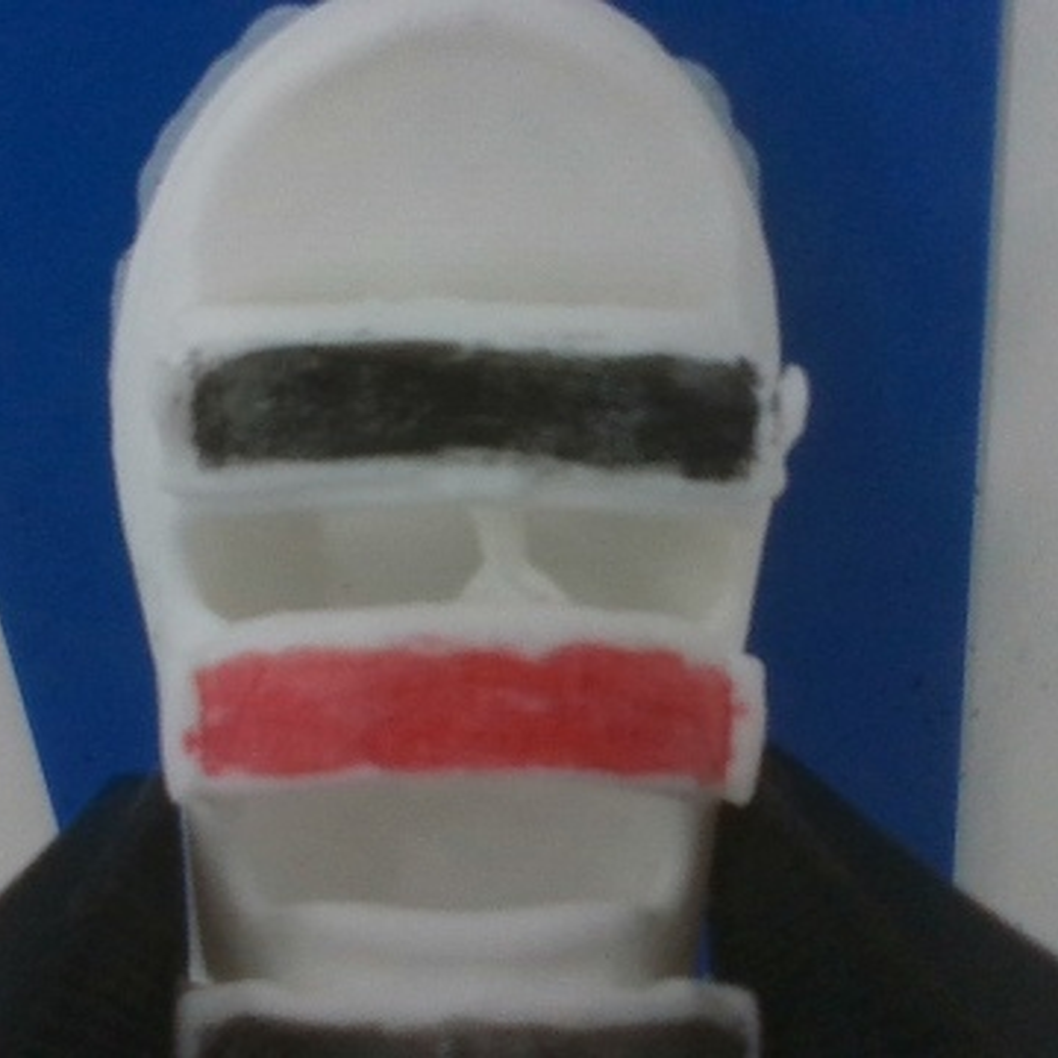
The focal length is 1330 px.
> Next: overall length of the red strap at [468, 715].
3.9 cm
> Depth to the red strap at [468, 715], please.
8.9 cm
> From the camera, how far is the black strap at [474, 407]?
9.1 cm
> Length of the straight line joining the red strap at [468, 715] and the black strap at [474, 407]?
2.1 cm
